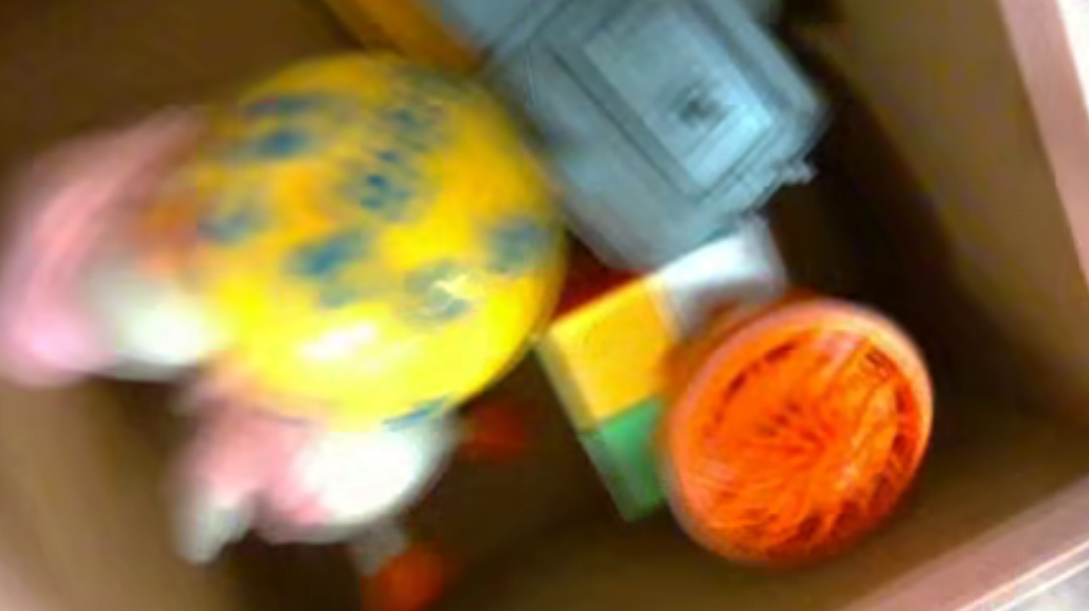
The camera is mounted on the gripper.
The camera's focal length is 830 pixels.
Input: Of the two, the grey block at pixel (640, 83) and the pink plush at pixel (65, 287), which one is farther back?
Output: The pink plush.
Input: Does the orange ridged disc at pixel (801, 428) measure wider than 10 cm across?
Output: No.
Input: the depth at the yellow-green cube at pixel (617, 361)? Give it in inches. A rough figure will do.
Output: 7 in.
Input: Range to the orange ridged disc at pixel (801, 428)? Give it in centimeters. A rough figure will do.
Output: 17 cm.
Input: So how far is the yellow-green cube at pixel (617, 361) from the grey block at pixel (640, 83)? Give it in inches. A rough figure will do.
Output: 2 in.
